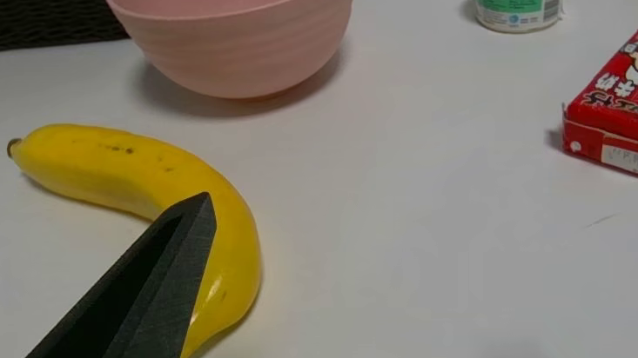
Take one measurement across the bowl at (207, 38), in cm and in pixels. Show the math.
True size: about 12.7 cm
Edge pixels: (126, 30), (352, 0)
Size in pixels = sqrt((352 - 126)^2 + (30 - 0)^2) = 228 px
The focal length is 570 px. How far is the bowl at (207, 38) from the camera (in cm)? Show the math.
Distance from the camera = focal length * true size / size in pixels = 570 * 12.7 / 228 = 31.8 cm
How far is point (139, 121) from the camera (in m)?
0.365
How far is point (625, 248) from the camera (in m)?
0.249
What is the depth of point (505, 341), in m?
0.220
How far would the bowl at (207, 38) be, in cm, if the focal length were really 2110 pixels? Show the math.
Distance from the camera = focal length * true size / size in pixels = 2110 * 12.7 / 228 = 117.5 cm
